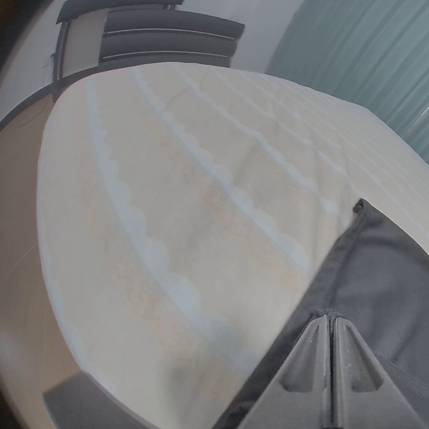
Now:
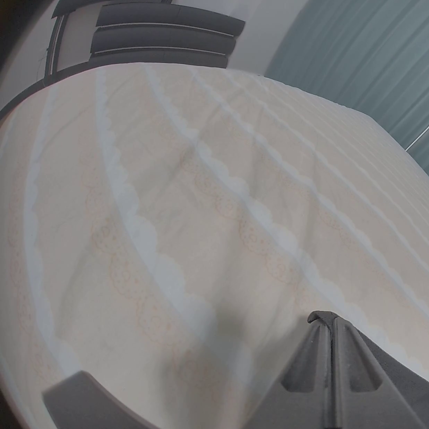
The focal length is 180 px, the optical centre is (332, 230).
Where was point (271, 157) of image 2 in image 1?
[318, 131]
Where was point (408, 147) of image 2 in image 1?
[404, 134]
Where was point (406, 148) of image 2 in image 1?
[403, 137]
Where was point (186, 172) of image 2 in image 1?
[282, 132]
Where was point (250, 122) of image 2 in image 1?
[298, 111]
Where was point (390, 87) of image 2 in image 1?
[385, 80]
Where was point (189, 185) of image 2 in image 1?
[286, 138]
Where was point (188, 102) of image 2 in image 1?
[256, 95]
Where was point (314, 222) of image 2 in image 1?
[349, 164]
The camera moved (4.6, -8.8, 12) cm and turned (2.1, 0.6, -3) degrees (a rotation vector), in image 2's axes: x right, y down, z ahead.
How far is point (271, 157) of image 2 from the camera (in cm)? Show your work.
In image 1: (318, 131)
Lens distortion: too large to triangulate
Estimated depth ≈ 18.2 cm
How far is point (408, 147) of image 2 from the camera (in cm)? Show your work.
In image 1: (404, 134)
Lens distortion: too large to triangulate
Estimated depth ≈ 124.6 cm
